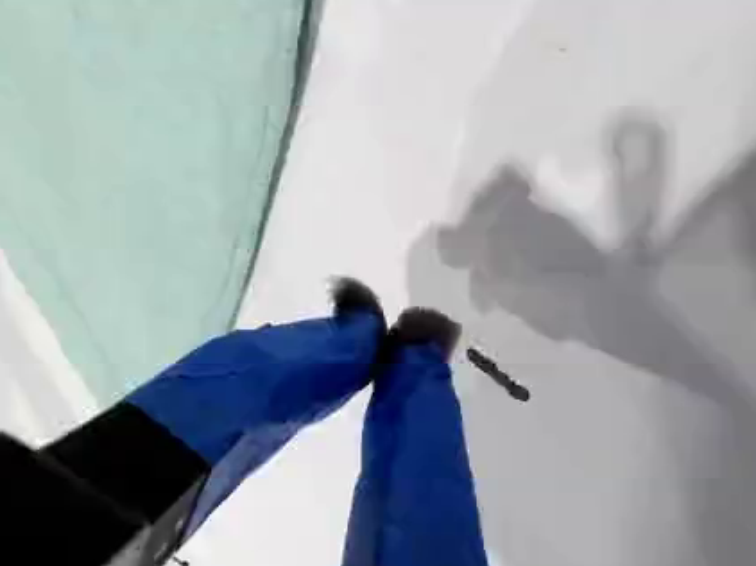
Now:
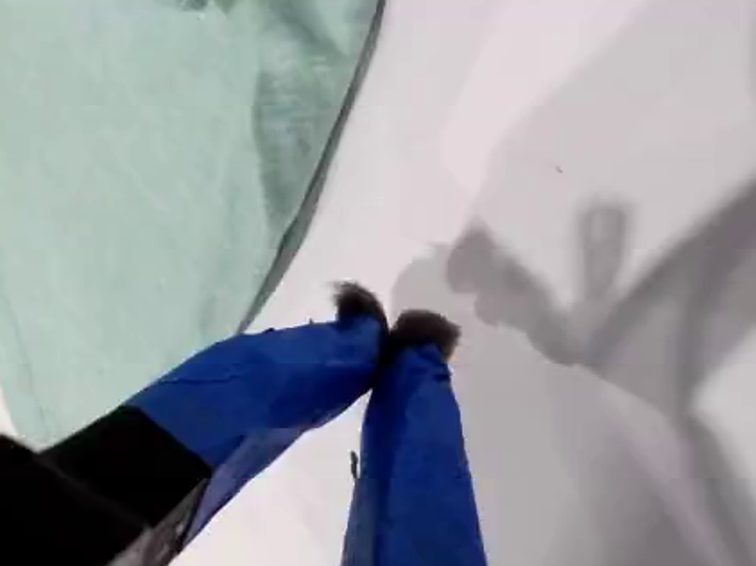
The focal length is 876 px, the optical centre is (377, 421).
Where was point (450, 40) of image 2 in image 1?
out of view
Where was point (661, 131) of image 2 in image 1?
out of view
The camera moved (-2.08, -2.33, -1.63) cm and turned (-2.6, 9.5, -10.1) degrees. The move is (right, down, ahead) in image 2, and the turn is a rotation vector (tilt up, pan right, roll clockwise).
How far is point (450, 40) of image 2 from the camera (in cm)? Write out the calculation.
Match in image 1: out of view, so can't triangulate
Estimated depth: about 19.1 cm
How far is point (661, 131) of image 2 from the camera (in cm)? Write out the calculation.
Match in image 1: out of view, so can't triangulate
Estimated depth: about 16.5 cm
